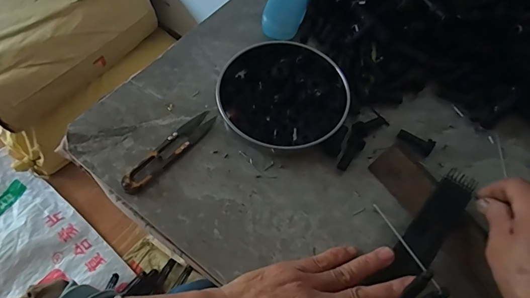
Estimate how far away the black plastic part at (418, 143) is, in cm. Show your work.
Edge pixels: (400, 130), (432, 150)
Physical size ≈ 4.1 cm
Apparent size = √((432 − 400)² + (150 − 130)²) = 38 px
Focal length ≈ 360 px
Depth = focal length × physical size ÷ apparent size = 360 × 4.1 ÷ 38 = 38.8 cm
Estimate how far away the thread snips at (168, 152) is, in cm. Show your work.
Edge pixels: (125, 192), (215, 116)
Physical size ≈ 12.2 cm
Apparent size = √((215 − 125)² + (192 − 116)²) = 118 px
Depth = focal length × physical size ÷ apparent size = 360 × 12.2 ÷ 118 = 37.2 cm
